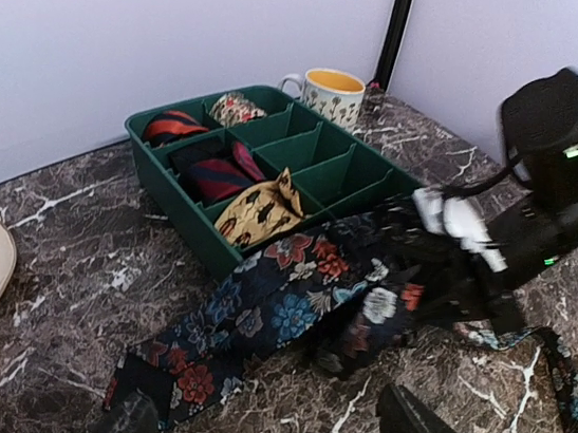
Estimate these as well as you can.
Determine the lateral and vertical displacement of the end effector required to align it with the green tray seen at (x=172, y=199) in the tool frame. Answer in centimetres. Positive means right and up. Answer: -9.1, -3.9
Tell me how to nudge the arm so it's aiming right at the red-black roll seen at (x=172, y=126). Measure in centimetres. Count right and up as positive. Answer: -11.0, 1.8
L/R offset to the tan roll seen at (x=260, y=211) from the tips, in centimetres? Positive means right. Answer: -0.4
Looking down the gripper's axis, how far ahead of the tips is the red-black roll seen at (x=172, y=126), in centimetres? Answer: 36.4
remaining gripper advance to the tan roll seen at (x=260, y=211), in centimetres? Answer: 25.2
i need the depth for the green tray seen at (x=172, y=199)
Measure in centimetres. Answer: 35.2
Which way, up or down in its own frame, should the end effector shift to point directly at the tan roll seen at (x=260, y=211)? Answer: down
